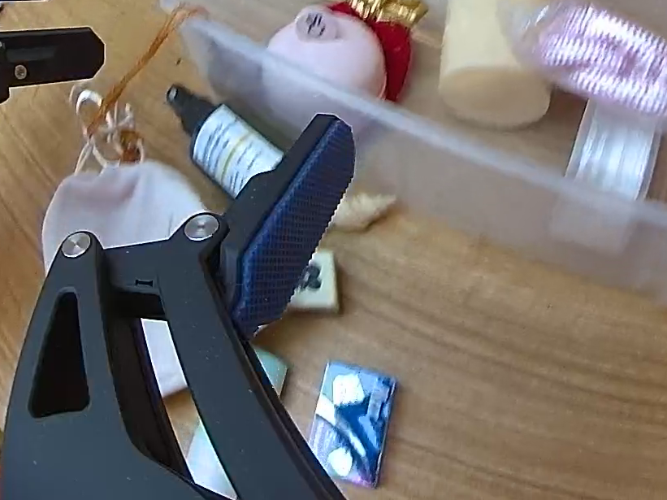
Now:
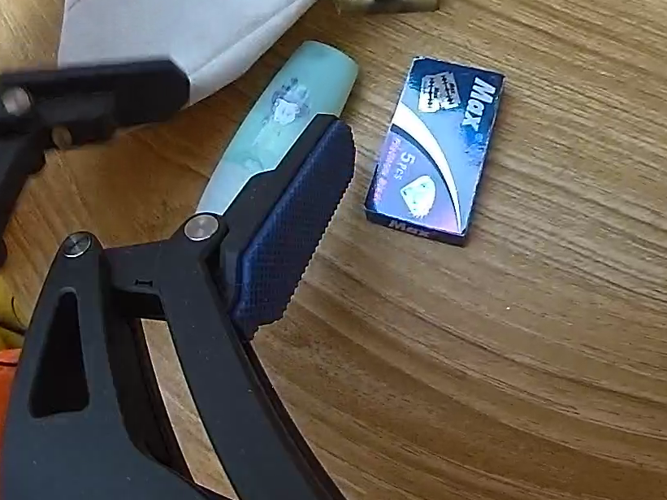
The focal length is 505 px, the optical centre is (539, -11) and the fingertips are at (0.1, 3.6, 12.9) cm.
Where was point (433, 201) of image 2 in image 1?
[351, 464]
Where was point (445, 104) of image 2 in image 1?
[353, 399]
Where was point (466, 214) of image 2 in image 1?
[376, 472]
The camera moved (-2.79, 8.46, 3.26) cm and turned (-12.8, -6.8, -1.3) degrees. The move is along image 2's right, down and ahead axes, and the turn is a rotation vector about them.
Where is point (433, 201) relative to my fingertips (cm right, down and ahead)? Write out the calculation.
Match in image 1: (351, 464)
Lens distortion: too large to triangulate
Estimated depth ≈ 11.8 cm
Right of the camera ≈ -2.7 cm
Down from the camera ≈ 5.4 cm
Offset = (right, down, depth) - fingertips = (-2.7, 5.4, 11.8) - (0.1, 3.6, 12.9) = (-2.8, 1.8, -1.1) cm
Between the fingers? maybe
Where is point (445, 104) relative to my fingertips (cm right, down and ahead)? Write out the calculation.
Match in image 1: (353, 399)
Lens distortion: too large to triangulate
Estimated depth ≈ 13.4 cm
Right of the camera = (x - centre x) * depth / focal length = (445 - 539) * 13.4 / 505 = -2.5 cm
Down from the camera = (y - centre y) * depth / focal length = (104 - (-11)) * 13.4 / 505 = 3.1 cm
Offset = (right, down, depth) - fingertips = (-2.5, 3.1, 13.4) - (0.1, 3.6, 12.9) = (-2.6, -0.5, 0.5) cm
Between the fingers? maybe
